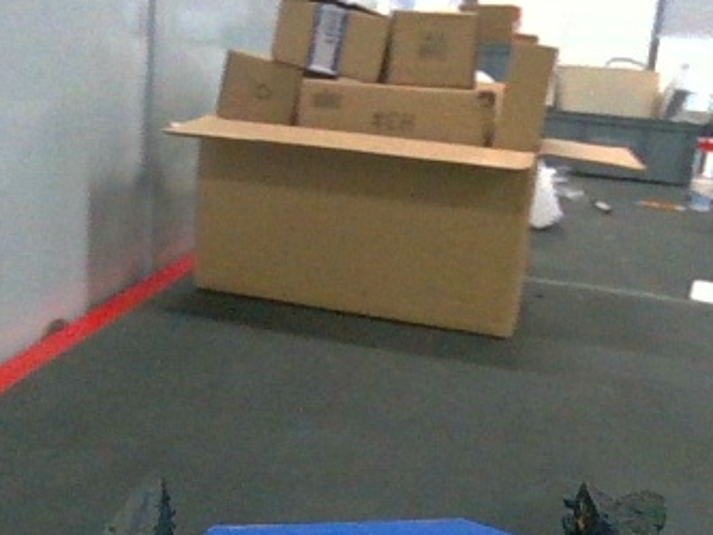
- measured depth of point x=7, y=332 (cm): 95.1
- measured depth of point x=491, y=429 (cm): 89.0
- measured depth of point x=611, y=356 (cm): 115.9
